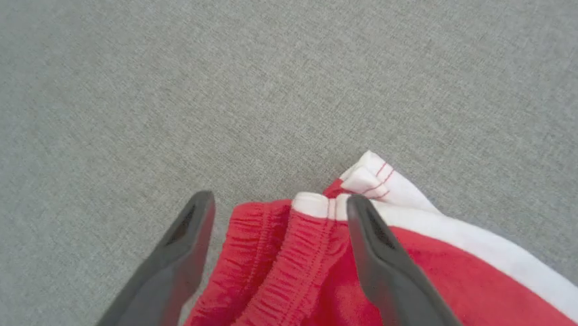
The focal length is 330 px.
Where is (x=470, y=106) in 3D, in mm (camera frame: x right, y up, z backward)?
(95, 29, -179)

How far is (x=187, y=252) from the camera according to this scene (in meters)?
0.080

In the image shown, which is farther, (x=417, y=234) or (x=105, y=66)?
(x=105, y=66)

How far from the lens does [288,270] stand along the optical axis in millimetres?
139

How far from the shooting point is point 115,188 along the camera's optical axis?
0.611 feet

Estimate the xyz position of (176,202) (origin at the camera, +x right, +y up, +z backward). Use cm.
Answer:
(-6.1, -2.2, -17.7)

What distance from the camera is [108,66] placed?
211mm

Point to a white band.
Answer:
(512, 254)

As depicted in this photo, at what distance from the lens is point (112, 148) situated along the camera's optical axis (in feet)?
0.637

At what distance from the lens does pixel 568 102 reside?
0.579 ft

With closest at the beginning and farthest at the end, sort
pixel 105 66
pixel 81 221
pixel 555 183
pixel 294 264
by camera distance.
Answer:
pixel 294 264 → pixel 555 183 → pixel 81 221 → pixel 105 66

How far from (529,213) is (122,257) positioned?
205 millimetres

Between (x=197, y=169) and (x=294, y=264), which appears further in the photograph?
(x=197, y=169)

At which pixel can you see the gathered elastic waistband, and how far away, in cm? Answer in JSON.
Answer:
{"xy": [268, 315], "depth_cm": 13.3}

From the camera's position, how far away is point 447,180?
0.169 meters

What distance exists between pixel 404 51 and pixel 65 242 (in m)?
0.222

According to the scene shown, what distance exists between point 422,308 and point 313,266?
0.074m

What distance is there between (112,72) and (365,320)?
0.203 meters

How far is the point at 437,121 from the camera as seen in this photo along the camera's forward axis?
17.8 centimetres
